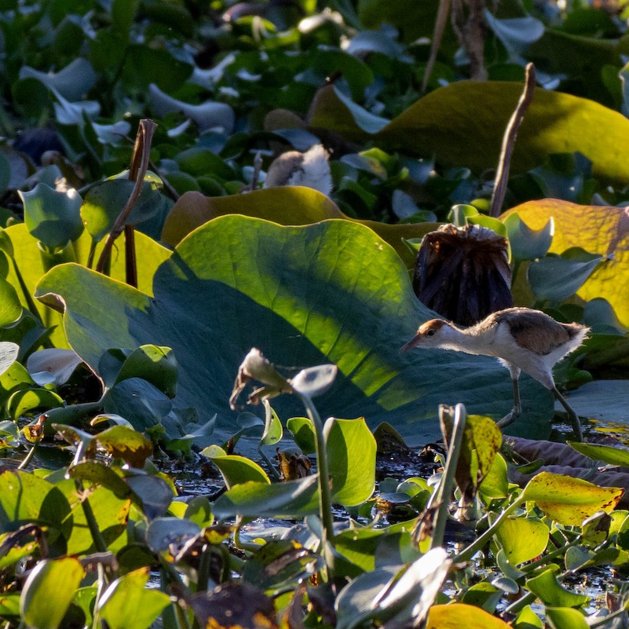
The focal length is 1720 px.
[request] Verify: the jacana chick has smaller depth from the camera than point (78, 140). Return a boolean.
[reply] True
[request] Verify: point (404, 203) has smaller depth from the camera than point (344, 288). Return a boolean.
[reply] False
[request] Can you estimate how far the large green leaf at pixel (290, 325) is from the jacana chick at pixel (512, 348), in m? Round it.
[reply] Straight line: 0.2 m.
[request] How far does the camera sit from the large green leaf at pixel (290, 325), in m? Round it.
[reply] Approximately 1.7 m.
